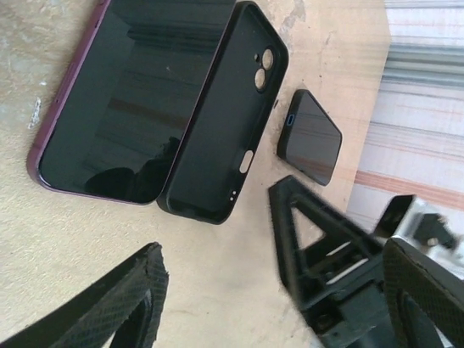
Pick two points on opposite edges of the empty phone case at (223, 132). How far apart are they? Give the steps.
True size ≈ 15.0 cm
Edge pixels: (189, 217), (268, 22)
Size in the image = √((268 − 189)² + (217 − 22)²) = 210 px
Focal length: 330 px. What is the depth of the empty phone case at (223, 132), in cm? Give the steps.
Distance = focal length × true size ÷ size in the image = 330 × 15.0 ÷ 210 = 23.6 cm
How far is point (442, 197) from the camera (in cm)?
60.2
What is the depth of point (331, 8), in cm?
36.4
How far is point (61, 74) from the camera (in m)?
0.14
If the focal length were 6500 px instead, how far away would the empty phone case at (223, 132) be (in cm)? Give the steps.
Distance = focal length × true size ÷ size in the image = 6500 × 15.0 ÷ 210 = 464.3 cm
